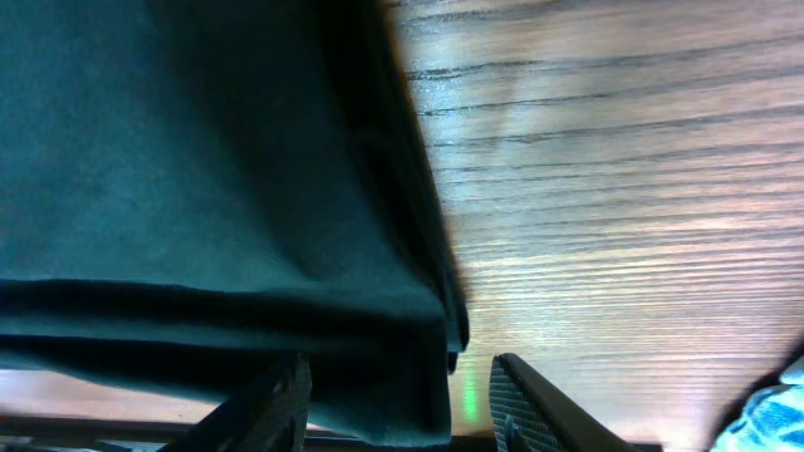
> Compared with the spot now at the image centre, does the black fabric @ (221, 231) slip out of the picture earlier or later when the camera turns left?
later
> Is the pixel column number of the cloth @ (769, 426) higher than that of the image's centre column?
yes
